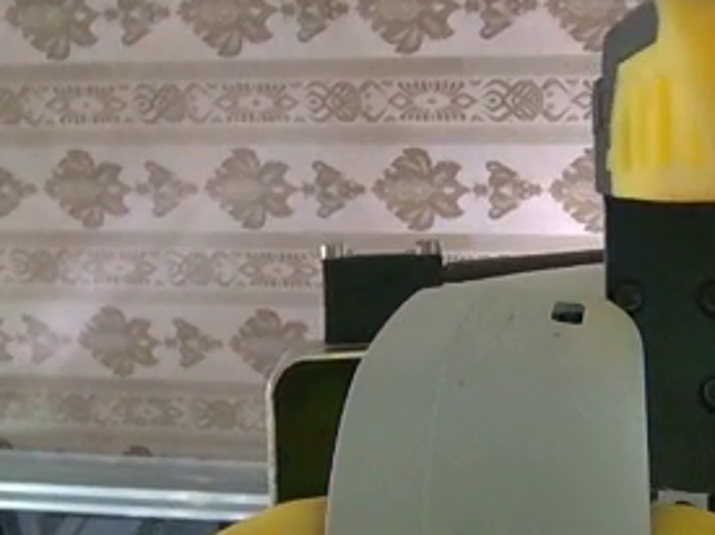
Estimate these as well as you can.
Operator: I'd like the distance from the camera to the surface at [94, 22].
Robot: Around 77.9 centimetres.
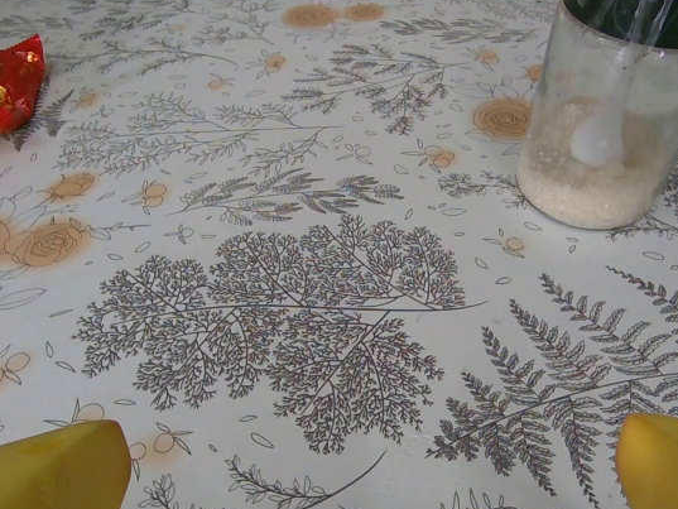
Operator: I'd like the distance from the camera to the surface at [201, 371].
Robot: Around 18.6 centimetres.
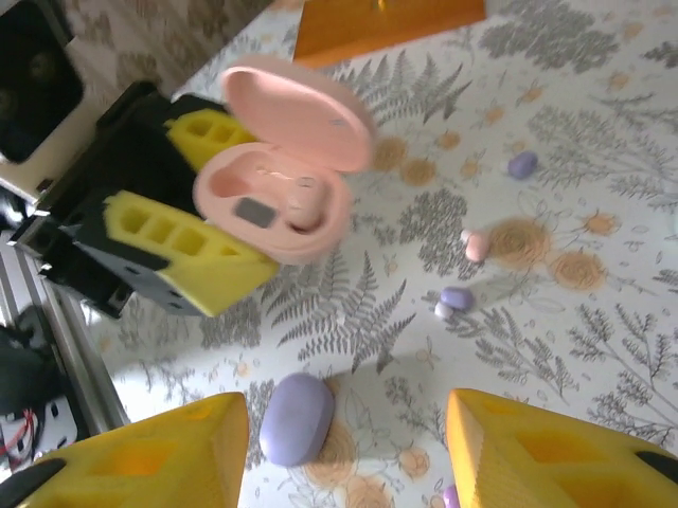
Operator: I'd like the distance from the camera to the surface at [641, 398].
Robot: Around 22.6 centimetres.
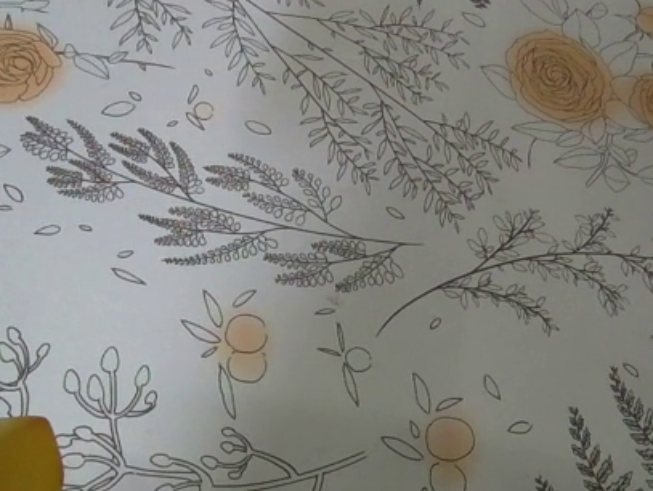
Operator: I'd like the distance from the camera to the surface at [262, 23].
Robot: Around 20.0 centimetres.
